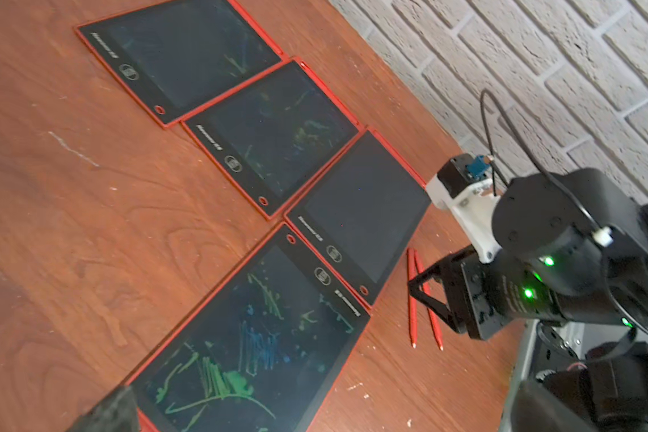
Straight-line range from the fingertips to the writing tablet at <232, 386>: two hundred seventy-four millimetres.
